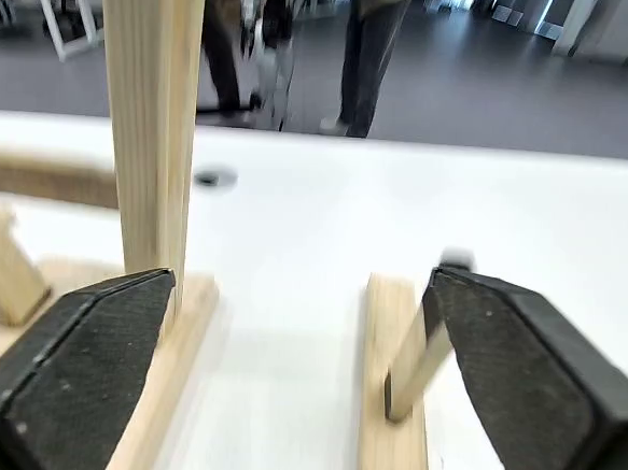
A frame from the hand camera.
Could you tell me how far apart pixel (232, 381) and pixel (356, 298) really are?
[A] 0.07 meters
[B] 0.12 meters
B
Out of pixel (232, 381) and pixel (356, 298), which is closer in?
[A] pixel (356, 298)
[B] pixel (232, 381)
B
Let me know the depth of pixel (129, 4).
[A] 0.05 meters
[B] 0.18 meters
[C] 0.03 meters
[D] 0.10 meters
D
Guess how far pixel (429, 355) is from the lens.
[A] 0.96 meters
[B] 0.15 meters
[C] 0.51 meters
[D] 0.27 meters
B
Between pixel (65, 387) and pixel (152, 29), which is nearer the lens?
[A] pixel (65, 387)
[B] pixel (152, 29)
A
